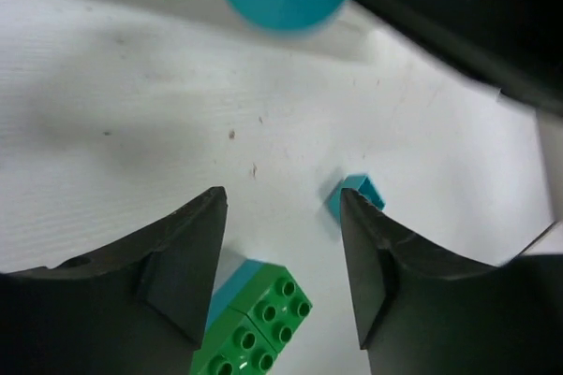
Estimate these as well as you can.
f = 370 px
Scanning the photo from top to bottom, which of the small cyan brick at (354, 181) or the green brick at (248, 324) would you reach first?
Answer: the small cyan brick
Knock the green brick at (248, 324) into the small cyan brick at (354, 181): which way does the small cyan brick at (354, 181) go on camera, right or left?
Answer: right
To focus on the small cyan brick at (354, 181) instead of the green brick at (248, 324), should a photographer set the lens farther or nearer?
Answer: farther
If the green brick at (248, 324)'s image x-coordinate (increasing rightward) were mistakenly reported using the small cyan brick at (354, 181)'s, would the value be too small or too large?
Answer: too large
